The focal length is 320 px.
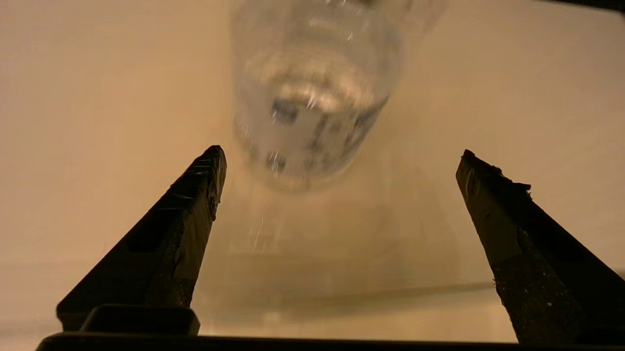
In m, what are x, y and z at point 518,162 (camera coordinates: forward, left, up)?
(0.202, -0.133, 0.010)

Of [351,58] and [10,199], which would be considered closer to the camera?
[10,199]

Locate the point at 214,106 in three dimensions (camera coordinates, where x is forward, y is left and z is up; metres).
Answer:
(0.174, 0.056, 0.040)

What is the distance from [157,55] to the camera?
0.181 metres

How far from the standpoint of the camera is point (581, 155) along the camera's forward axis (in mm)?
217

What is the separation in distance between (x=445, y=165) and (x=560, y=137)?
0.103 m

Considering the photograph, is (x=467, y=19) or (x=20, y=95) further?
(x=467, y=19)

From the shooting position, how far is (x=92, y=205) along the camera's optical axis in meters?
0.139

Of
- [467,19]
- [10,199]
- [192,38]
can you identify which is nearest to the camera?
[10,199]

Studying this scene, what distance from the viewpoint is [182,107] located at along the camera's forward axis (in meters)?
0.170

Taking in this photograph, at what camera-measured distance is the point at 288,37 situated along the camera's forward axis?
0.208 meters

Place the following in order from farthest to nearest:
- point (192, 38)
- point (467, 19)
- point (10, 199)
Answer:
point (467, 19) > point (192, 38) > point (10, 199)

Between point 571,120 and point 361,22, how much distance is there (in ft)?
0.569

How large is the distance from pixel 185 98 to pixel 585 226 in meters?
0.248

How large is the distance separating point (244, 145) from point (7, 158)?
106 mm

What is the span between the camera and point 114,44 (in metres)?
0.178

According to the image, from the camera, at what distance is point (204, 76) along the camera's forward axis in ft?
0.594

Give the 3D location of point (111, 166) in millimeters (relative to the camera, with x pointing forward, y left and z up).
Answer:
(148, 97, 5)

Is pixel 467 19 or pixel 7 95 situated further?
pixel 467 19

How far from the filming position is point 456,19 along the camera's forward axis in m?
0.256

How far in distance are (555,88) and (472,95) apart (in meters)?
0.083

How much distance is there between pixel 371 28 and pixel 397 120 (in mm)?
82

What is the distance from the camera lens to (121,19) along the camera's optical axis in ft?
0.613
